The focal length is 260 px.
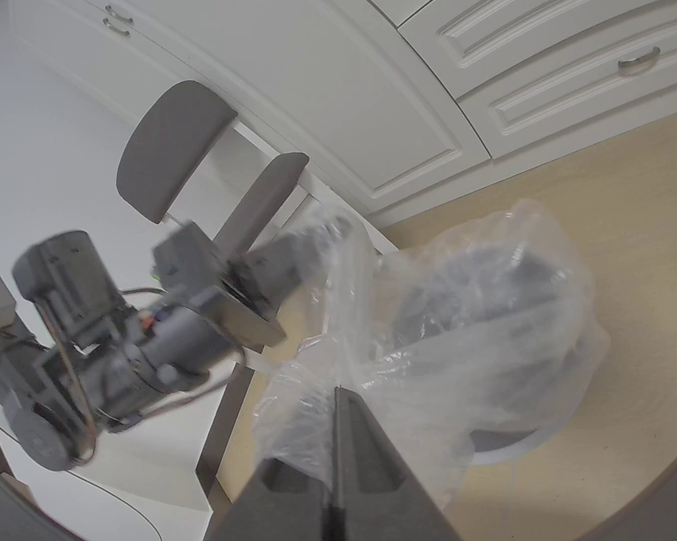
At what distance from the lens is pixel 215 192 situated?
0.926 meters

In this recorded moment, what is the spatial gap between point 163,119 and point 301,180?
50.5cm

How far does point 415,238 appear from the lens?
0.742 meters

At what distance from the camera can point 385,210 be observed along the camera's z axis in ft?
2.635

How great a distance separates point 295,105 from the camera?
0.553m

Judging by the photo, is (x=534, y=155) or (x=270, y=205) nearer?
(x=270, y=205)

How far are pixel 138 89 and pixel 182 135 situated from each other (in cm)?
31.1

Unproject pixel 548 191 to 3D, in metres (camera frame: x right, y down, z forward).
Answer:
(0.471, -0.171, 0.464)

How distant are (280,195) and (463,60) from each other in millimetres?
427

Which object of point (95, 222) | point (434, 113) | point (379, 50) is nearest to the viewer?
point (379, 50)

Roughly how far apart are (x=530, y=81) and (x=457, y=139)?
0.670ft

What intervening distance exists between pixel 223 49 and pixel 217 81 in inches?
3.62

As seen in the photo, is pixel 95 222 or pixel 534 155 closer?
pixel 534 155

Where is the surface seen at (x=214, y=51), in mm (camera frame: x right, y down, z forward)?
(-290, -518, 447)

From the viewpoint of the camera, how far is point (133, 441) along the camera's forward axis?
2.192ft

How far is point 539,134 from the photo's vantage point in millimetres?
434

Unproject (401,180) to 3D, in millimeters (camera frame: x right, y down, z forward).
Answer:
(178, -248, 681)

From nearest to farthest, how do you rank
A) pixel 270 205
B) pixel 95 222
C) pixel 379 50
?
pixel 270 205 < pixel 379 50 < pixel 95 222

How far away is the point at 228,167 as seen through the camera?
2.605 ft

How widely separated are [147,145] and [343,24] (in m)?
0.560

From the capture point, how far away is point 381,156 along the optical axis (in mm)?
630

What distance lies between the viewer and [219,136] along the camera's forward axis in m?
0.589

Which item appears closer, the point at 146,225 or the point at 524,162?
the point at 524,162
